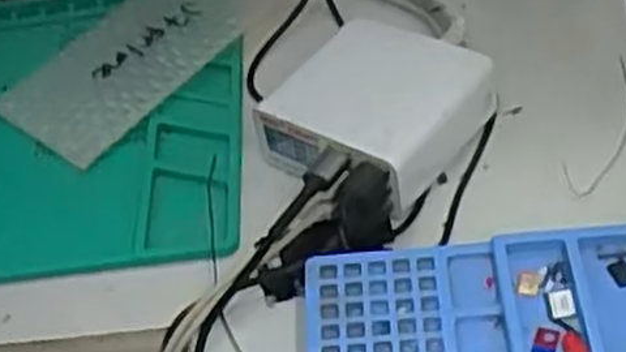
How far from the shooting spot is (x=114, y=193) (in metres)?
0.50

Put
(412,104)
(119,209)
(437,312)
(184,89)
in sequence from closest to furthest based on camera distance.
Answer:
(437,312)
(412,104)
(119,209)
(184,89)

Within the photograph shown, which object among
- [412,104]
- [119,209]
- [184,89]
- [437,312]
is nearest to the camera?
[437,312]

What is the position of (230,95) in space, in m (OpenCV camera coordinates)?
(-0.045, -0.044, 0.528)

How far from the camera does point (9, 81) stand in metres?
0.58

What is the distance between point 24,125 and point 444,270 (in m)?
0.26

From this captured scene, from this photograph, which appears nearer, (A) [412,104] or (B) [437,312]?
(B) [437,312]

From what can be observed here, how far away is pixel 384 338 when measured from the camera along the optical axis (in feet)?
1.28

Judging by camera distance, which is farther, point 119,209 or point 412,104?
point 119,209

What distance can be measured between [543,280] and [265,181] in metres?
0.18

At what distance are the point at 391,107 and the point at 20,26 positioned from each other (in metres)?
0.29

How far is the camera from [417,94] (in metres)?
0.45

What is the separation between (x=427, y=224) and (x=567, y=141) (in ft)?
0.27

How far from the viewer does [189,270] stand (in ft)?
1.48

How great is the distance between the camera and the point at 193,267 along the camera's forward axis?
45.2 centimetres

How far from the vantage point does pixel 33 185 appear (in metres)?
0.51

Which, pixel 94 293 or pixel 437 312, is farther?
pixel 94 293

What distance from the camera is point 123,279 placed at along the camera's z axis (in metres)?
0.45

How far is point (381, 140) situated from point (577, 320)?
0.12 metres

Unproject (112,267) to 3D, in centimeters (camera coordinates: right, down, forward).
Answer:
(-9.6, 4.4, 45.9)

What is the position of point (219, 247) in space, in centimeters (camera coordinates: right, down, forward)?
(-4.4, 3.3, 45.3)

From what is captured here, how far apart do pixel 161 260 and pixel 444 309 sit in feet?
0.46

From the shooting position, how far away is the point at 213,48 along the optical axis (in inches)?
21.80
